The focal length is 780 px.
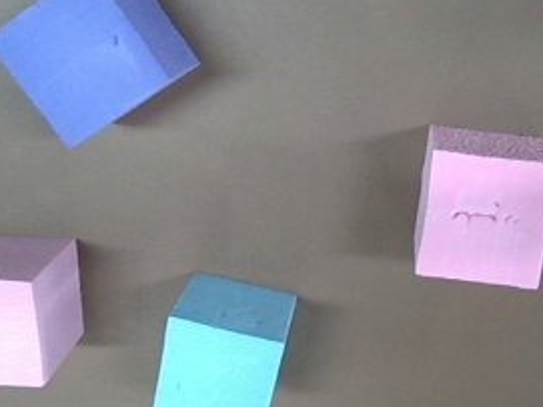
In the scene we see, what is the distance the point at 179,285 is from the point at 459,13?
8.52 inches

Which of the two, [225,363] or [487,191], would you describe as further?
[225,363]

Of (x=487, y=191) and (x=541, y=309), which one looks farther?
(x=541, y=309)

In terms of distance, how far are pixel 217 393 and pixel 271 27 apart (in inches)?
7.48

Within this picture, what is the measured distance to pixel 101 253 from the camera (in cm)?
45.5

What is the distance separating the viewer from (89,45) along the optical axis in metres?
0.358

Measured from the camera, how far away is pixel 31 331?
405mm

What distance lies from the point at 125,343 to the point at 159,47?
0.188 metres

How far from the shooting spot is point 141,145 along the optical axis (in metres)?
0.433

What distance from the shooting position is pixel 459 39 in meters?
0.392

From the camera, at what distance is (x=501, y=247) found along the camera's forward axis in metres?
0.359

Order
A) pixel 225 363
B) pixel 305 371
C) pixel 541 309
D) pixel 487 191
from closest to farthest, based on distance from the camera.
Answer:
pixel 487 191
pixel 225 363
pixel 541 309
pixel 305 371

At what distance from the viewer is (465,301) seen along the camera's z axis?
1.422 feet

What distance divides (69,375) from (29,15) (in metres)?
0.225

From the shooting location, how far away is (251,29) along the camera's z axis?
40.6 cm

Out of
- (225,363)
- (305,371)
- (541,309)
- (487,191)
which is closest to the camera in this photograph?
(487,191)

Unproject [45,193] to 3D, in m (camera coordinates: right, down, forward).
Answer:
(-0.124, -0.005, 0.448)

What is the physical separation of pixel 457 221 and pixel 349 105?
9.1 centimetres

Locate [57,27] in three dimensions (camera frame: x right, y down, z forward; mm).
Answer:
(-93, -77, 358)

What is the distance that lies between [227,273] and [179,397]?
3.04 inches

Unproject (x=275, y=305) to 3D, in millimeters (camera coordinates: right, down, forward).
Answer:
(3, 56, 429)

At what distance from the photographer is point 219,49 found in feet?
1.348

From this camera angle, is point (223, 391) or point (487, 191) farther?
point (223, 391)
